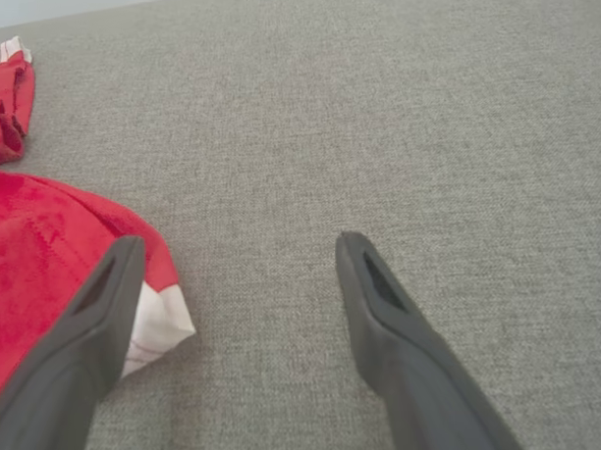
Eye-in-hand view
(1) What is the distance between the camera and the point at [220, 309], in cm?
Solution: 14.7 cm
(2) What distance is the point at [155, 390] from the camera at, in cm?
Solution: 13.2 cm
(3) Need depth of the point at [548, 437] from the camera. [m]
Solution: 0.118 m
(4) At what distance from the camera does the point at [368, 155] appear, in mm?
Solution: 189 mm
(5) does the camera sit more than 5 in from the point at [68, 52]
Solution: Yes
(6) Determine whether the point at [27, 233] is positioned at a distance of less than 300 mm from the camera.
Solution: Yes
